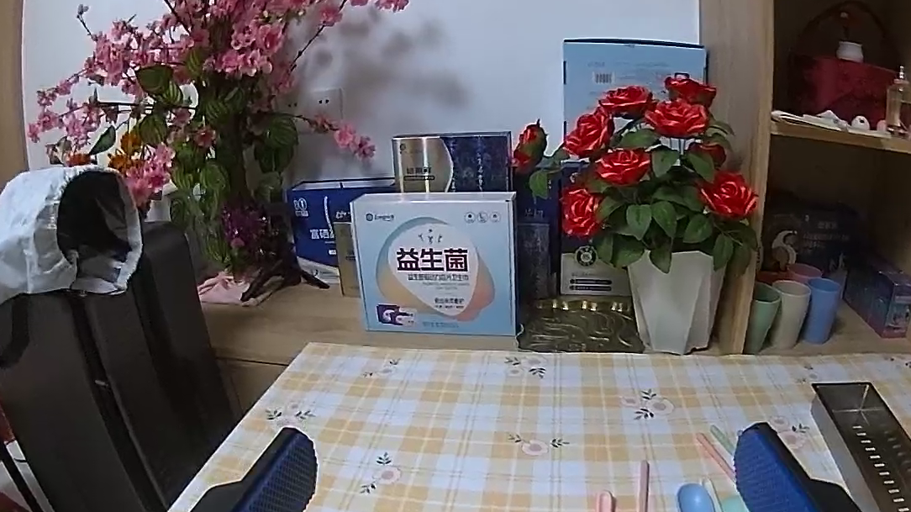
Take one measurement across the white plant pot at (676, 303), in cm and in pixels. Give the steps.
True size ≈ 13.2 cm
Edges: (634, 302), (718, 302)
Size in pixels = 718 - 634 = 84 px
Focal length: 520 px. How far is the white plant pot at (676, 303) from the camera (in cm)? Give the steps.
Distance from the camera = focal length · true size / size in pixels = 520 · 13.2 / 84 = 81.7 cm
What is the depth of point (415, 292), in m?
0.86
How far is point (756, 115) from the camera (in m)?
0.63
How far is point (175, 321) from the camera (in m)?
0.70
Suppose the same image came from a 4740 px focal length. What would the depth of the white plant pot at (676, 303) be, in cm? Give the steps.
Distance from the camera = focal length · true size / size in pixels = 4740 · 13.2 / 84 = 744.9 cm
